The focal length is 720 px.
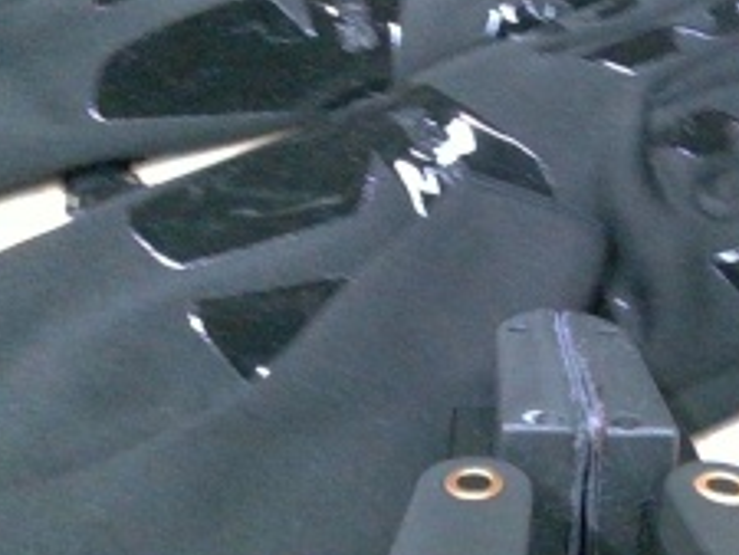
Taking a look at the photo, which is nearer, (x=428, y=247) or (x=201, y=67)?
(x=428, y=247)

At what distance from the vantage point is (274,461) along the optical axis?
13.1cm

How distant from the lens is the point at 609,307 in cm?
13.2

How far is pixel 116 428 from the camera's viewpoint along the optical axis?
0.14m

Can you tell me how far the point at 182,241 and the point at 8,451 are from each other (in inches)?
2.17

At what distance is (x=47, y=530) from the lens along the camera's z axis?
12.6 cm

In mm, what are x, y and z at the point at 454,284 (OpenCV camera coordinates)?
(18, 1, 144)

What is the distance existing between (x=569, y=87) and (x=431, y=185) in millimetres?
42

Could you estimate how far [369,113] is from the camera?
17.8 cm

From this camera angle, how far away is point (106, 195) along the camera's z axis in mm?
185

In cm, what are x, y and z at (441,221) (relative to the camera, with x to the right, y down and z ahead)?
(1.6, -1.2, 15.6)

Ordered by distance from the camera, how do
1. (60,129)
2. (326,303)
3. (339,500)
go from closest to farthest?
(339,500) < (326,303) < (60,129)

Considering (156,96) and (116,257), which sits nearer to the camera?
(116,257)

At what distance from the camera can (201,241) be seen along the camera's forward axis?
168 mm

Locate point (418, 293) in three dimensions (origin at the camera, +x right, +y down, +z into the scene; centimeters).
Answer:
(1.0, 0.3, 14.4)

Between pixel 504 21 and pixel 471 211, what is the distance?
0.06 meters

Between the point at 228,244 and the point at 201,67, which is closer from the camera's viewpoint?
the point at 228,244

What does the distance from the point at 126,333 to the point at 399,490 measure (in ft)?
0.22

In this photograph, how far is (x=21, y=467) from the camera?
13.6 cm

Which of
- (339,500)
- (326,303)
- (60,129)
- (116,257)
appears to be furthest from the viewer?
(60,129)

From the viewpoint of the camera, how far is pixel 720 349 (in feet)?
0.40

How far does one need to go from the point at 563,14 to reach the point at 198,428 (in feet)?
0.44

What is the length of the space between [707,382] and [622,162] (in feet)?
0.19
